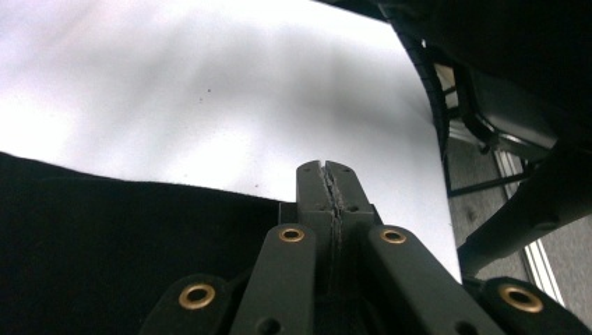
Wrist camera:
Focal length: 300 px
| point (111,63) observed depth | 0.189 m. |
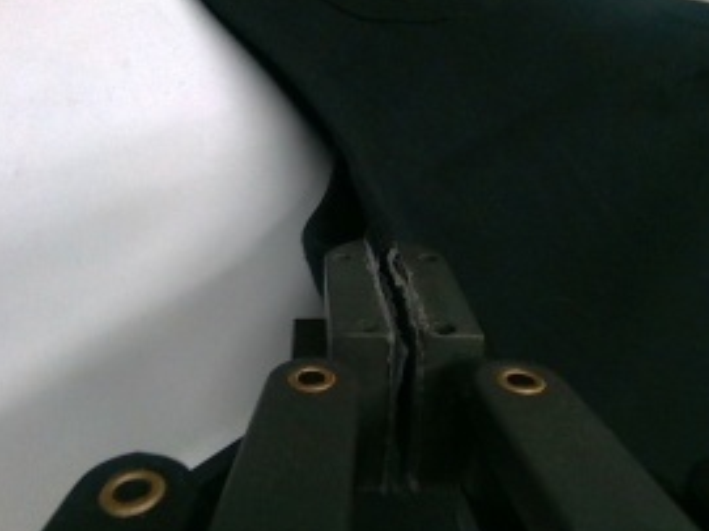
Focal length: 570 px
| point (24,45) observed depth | 0.173 m. |
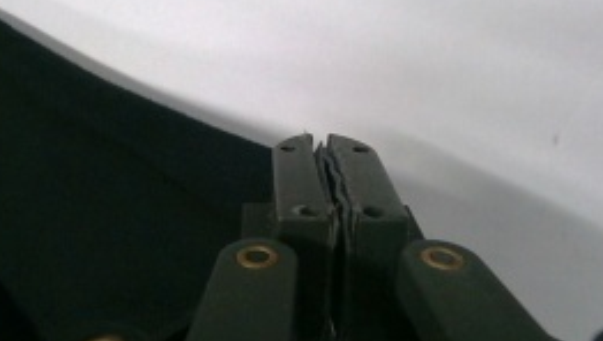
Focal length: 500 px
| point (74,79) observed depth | 0.188 m. |
